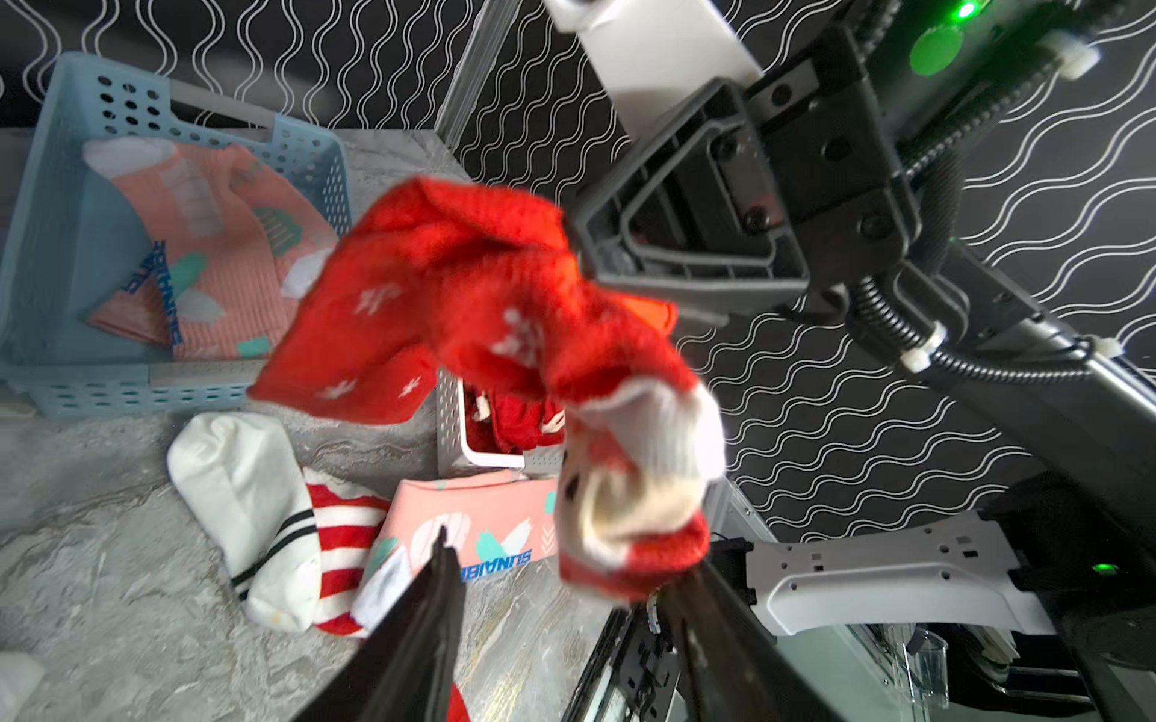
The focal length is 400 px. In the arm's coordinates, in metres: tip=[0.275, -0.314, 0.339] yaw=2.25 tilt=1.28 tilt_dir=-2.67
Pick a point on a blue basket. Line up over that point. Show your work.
Blue basket: pixel (94, 372)
Where the gripper would land: (310, 683)
Error right in the image: about -0.189 m
Error up in the image: about 0.128 m
Image right, in the arm's axes = (cos(yaw), sin(yaw)) = (cos(2.25), sin(2.25)) = (-0.628, 0.778)
Image up, in the arm's axes = (-sin(yaw), cos(yaw)) = (-0.778, -0.628)
Move = error right * image right + error up * image up = -0.189 * (-0.628, 0.778) + 0.128 * (-0.778, -0.628) = (0.019, -0.227) m
Goal = tip + move = (0.275, -0.314) + (0.019, -0.227) = (0.294, -0.541) m
Distance to move = sqrt(0.019^2 + (-0.227)^2) = 0.228 m
Lined up before the move (within 0.02 m)? 0.228 >= 0.02, so no
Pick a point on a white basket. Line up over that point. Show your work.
White basket: pixel (459, 459)
Where the gripper would land: (310, 683)
Error right in the image: about 0.054 m
Error up in the image: about 0.152 m
Image right, in the arm's axes = (cos(yaw), sin(yaw)) = (cos(2.25), sin(2.25)) = (-0.628, 0.778)
Image up, in the arm's axes = (-sin(yaw), cos(yaw)) = (-0.778, -0.628)
Move = error right * image right + error up * image up = 0.054 * (-0.628, 0.778) + 0.152 * (-0.778, -0.628) = (-0.152, -0.053) m
Goal = tip + move = (0.275, -0.314) + (-0.152, -0.053) = (0.123, -0.367) m
Distance to move = sqrt((-0.152)^2 + (-0.053)^2) = 0.161 m
Lined up before the move (within 0.02 m)? 0.161 >= 0.02, so no
